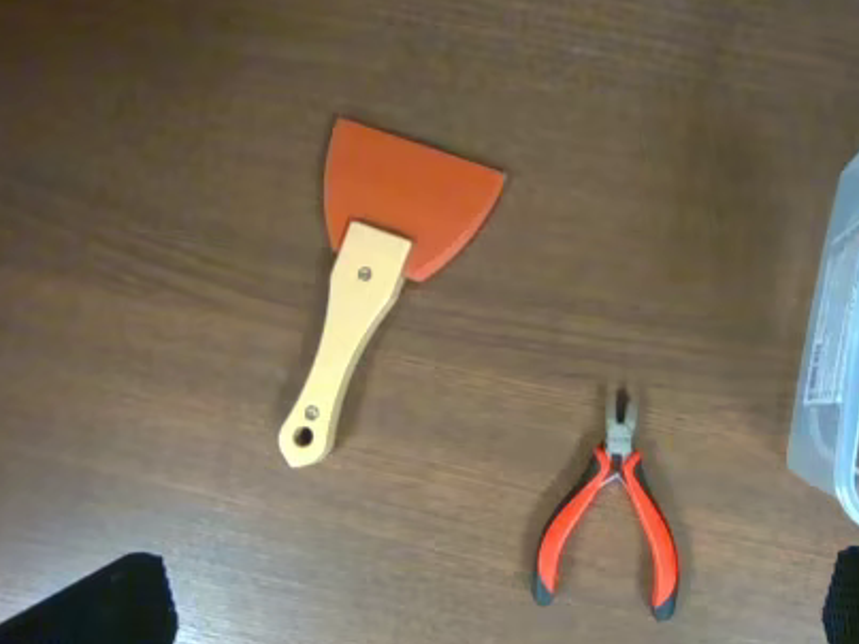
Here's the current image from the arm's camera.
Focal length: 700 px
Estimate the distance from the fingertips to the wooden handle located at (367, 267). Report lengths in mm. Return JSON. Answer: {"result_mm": 282}
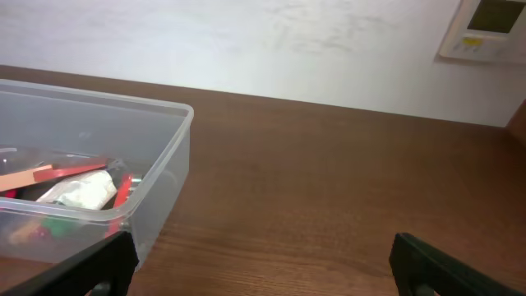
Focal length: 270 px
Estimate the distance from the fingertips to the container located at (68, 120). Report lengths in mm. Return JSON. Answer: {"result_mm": 375}
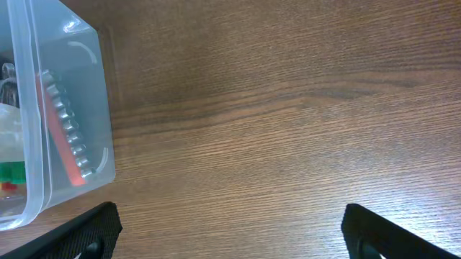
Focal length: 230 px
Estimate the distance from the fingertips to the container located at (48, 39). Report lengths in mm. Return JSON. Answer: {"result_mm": 283}
